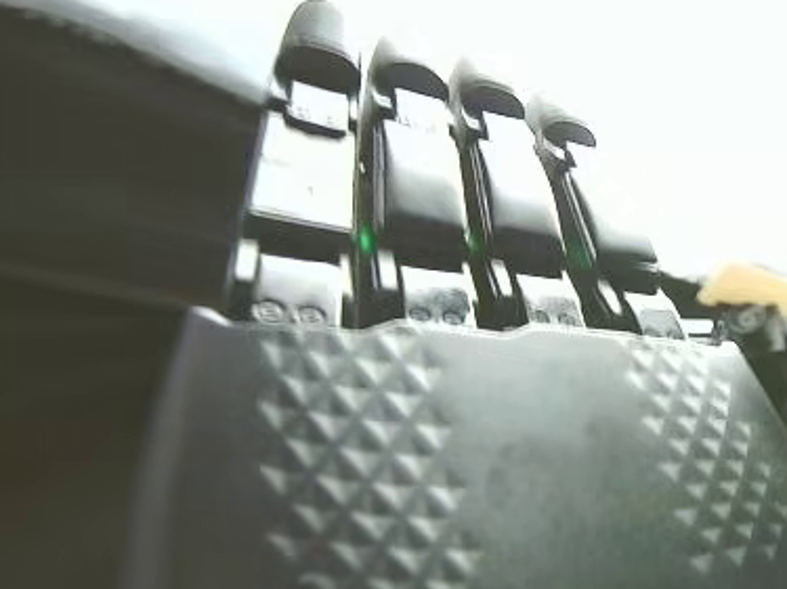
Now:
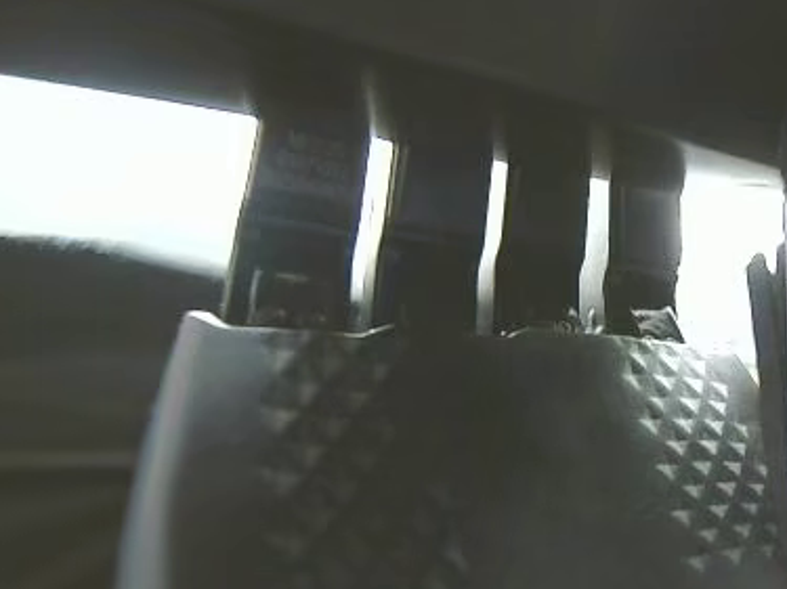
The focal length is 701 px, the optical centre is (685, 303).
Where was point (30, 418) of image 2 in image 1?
[41, 231]
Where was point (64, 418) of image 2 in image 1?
[74, 238]
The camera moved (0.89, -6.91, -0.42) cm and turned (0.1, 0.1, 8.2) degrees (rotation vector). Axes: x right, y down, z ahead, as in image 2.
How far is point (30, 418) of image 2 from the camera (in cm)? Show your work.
Same point in image 1: (41, 231)
Lens distortion: too large to triangulate
Estimated depth ≈ 49.5 cm
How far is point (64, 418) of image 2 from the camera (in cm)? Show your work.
Same point in image 1: (74, 238)
Lens distortion: too large to triangulate
Estimated depth ≈ 51.1 cm
